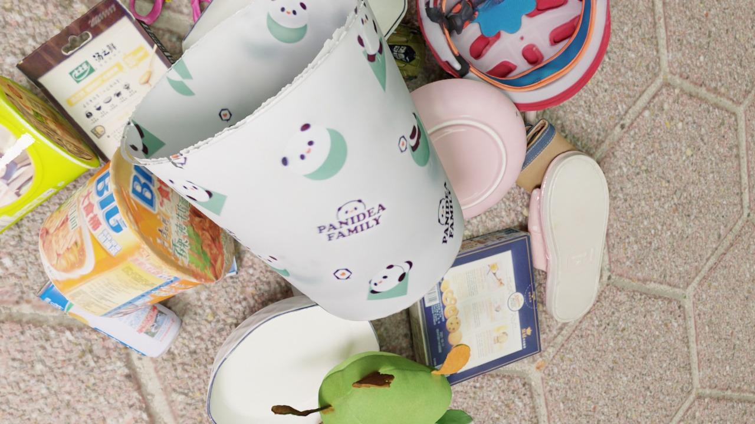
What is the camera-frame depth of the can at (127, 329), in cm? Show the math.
Edges: (48, 281), (170, 346)
Physical size across the view ≈ 14.3 cm
Size in pixels = √((170 - 48)² + (346 - 281)²) = 138 px
Focal length ≈ 540 px
Distance = focal length × physical size / size in pixels = 540 × 14.3 / 138 = 56.0 cm
